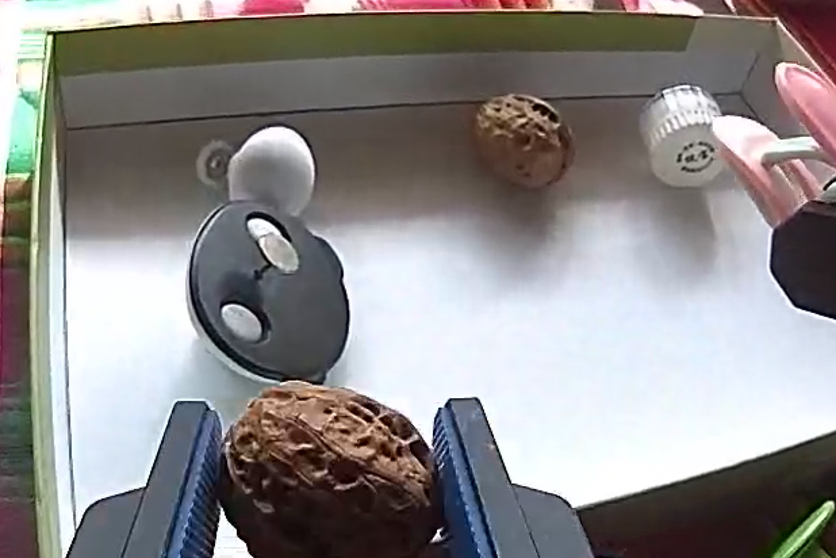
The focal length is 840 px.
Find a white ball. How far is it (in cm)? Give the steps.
Position in the image: (273, 168)
Opposite edges: (233, 155), (313, 178)
Size in the image = sqrt((313 - 233)^2 + (178 - 155)^2) = 83 px
True size: about 2.1 cm
Distance from the camera = focal length * true size / size in the image = 840 * 2.1 / 83 = 21.3 cm
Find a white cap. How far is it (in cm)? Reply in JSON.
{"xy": [679, 119], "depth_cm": 22.6}
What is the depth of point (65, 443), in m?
0.158
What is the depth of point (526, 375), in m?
0.193
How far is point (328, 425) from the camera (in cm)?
10.7
